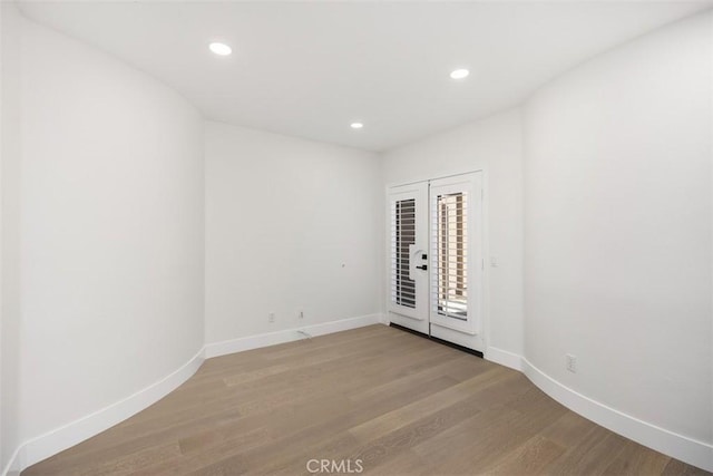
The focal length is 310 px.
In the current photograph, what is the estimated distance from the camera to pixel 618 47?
2164 mm

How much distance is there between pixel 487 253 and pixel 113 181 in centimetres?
354

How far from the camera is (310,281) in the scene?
13.9 feet

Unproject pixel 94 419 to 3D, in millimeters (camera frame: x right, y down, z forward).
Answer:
(-1793, 1241, 2111)

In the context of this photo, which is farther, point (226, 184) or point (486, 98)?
point (226, 184)

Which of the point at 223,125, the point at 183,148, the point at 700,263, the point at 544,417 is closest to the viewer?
the point at 700,263

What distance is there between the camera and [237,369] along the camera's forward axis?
317cm

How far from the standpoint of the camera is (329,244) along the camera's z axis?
4449 mm

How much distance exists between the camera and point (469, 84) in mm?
2691

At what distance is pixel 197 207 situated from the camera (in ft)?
10.8

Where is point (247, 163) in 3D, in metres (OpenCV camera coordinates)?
(-1.32, -0.90, 3.74)

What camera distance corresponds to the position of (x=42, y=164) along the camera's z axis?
6.23 feet

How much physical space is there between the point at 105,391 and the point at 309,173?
10.1ft

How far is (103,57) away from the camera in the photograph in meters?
2.20

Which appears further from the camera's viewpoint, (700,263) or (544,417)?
(544,417)

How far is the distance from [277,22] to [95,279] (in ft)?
6.91

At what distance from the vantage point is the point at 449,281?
12.7 feet

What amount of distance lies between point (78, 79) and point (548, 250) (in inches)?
150

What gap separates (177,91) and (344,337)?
11.0ft

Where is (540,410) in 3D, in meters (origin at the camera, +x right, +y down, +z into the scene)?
(1.44, 1.35, 2.42)

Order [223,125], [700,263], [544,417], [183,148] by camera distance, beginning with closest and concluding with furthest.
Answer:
[700,263], [544,417], [183,148], [223,125]

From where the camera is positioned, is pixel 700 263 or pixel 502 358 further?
pixel 502 358

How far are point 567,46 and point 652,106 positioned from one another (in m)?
0.68
